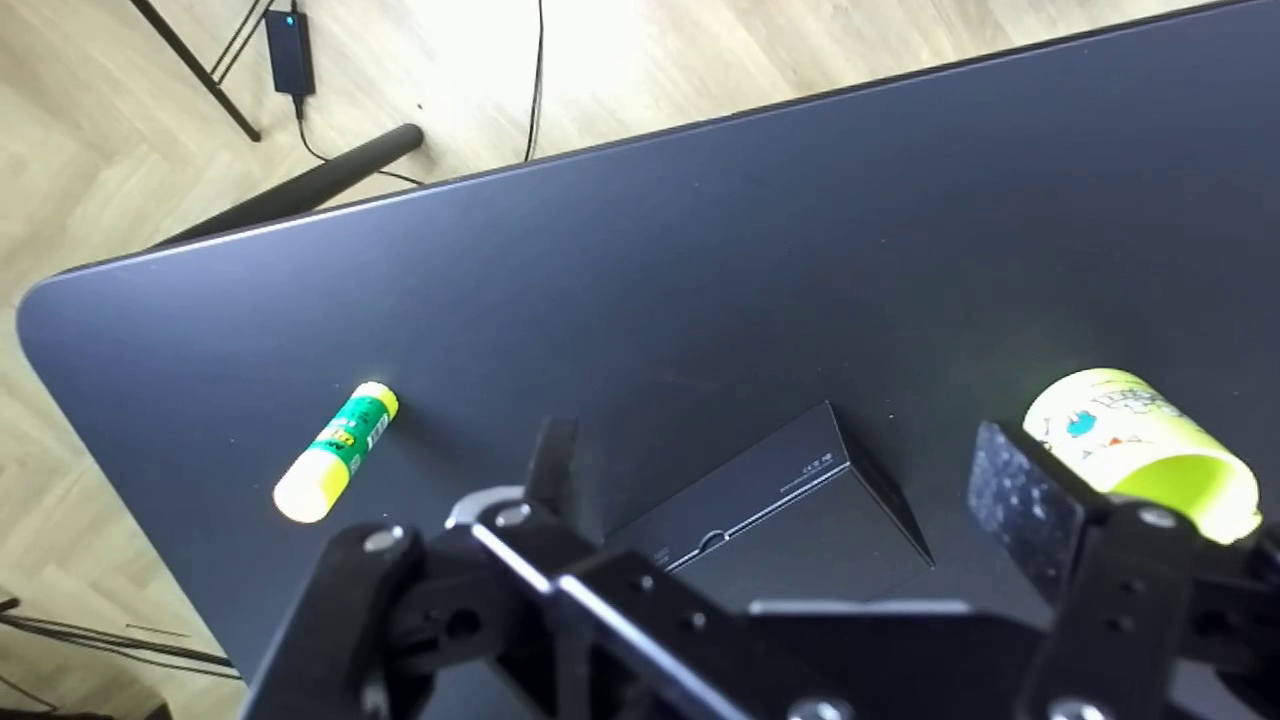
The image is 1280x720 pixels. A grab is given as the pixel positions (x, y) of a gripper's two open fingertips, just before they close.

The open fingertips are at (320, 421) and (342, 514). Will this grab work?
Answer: Yes

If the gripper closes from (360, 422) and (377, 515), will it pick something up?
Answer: No

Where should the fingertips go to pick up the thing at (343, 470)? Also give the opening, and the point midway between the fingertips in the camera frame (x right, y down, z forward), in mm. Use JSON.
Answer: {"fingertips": [[284, 445], [363, 492]], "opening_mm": 52, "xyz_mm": [-189, 63, 434]}

